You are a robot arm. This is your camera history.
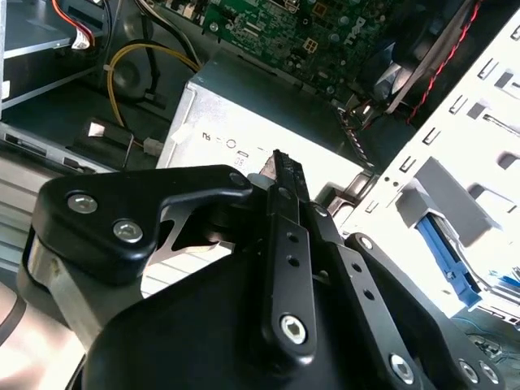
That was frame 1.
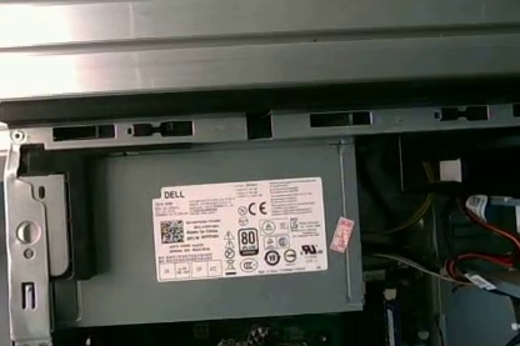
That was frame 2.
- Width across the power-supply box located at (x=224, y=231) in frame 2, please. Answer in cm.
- In reality, the power-supply box located at (x=224, y=231) in frame 2 is 7.7 centimetres wide.
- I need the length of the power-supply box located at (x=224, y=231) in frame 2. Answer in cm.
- Based on the photo, the length of the power-supply box located at (x=224, y=231) in frame 2 is estimated at 11.8 centimetres.
